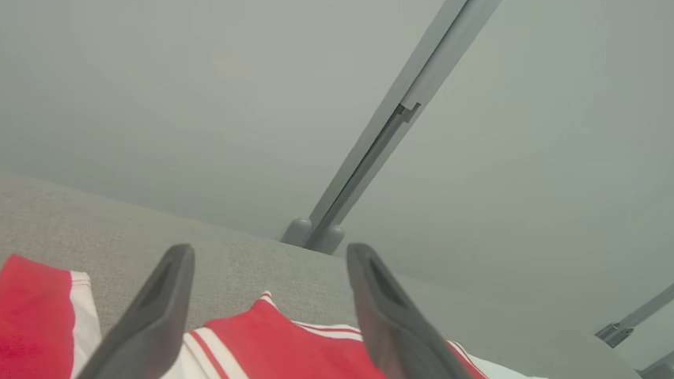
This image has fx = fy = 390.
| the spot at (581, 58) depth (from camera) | 66 centimeters. |
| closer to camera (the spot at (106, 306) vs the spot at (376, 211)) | The spot at (106, 306). |
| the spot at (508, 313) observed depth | 54 centimeters. |
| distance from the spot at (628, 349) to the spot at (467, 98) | 102 centimeters. |
